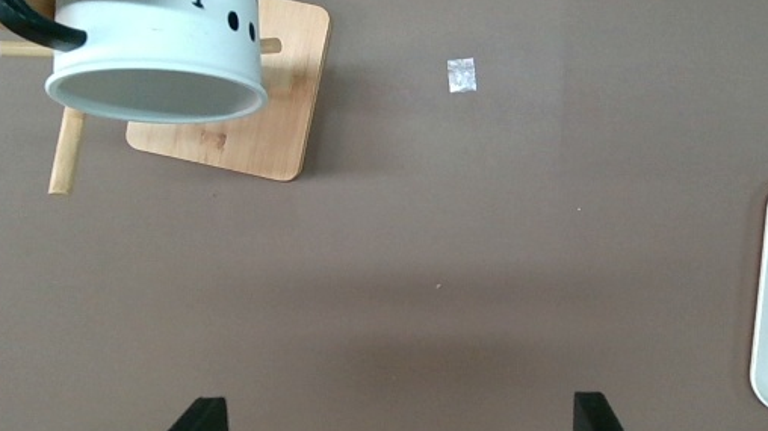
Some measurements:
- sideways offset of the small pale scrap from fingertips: 3 cm right
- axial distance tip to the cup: 9 cm
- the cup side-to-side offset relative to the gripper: 11 cm left
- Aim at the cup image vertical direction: up
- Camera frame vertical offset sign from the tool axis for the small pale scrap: up
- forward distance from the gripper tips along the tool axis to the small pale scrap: 38 cm
